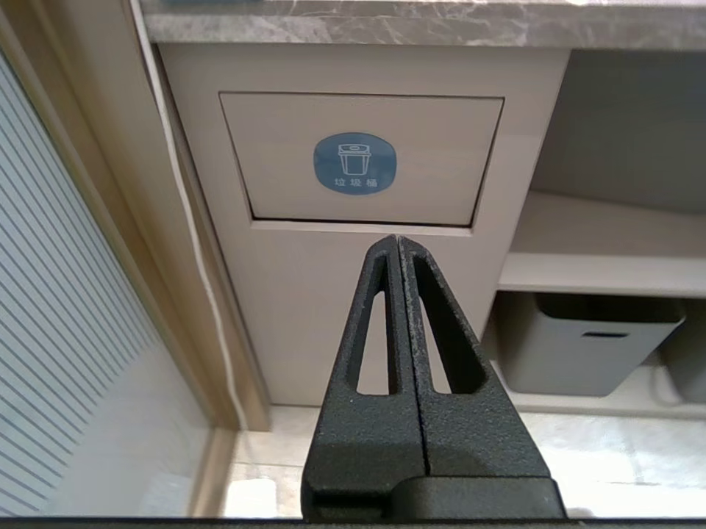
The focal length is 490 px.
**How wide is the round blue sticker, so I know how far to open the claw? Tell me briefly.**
The width of the round blue sticker is 9.7 cm.

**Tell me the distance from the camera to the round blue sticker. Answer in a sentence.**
By my estimate, the round blue sticker is 56.8 cm from the camera.

